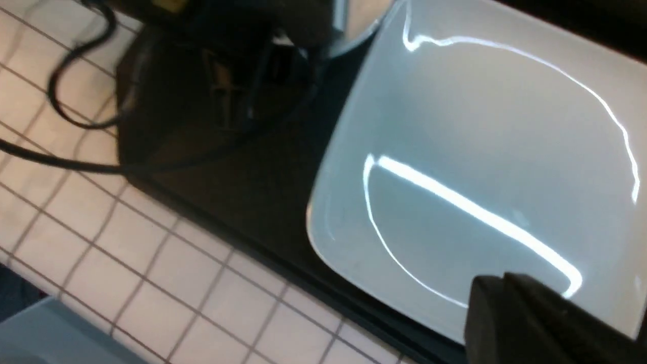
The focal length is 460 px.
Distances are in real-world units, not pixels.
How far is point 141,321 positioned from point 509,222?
11.23 inches

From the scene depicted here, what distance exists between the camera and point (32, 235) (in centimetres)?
36.1

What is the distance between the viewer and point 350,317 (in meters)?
0.337

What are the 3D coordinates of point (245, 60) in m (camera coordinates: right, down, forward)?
(-0.048, -0.074, 0.284)

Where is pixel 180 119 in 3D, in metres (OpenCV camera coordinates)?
(-0.112, -0.049, 0.369)

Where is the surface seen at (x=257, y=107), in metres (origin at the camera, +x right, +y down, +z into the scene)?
(-0.052, -0.059, 0.368)

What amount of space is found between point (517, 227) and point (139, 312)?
29.0cm

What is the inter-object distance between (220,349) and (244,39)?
0.221m

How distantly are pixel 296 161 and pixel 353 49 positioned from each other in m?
0.101

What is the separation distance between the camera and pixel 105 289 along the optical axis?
1.156 feet

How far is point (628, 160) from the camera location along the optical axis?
0.347 meters

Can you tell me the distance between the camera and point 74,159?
36.9 cm

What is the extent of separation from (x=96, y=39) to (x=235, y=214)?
0.184 m

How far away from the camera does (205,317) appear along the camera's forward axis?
0.347 meters

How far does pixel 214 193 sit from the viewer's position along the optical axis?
35.8 centimetres

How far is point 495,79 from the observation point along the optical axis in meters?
0.361

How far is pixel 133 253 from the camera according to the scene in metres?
0.356

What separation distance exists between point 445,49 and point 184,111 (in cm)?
21.1
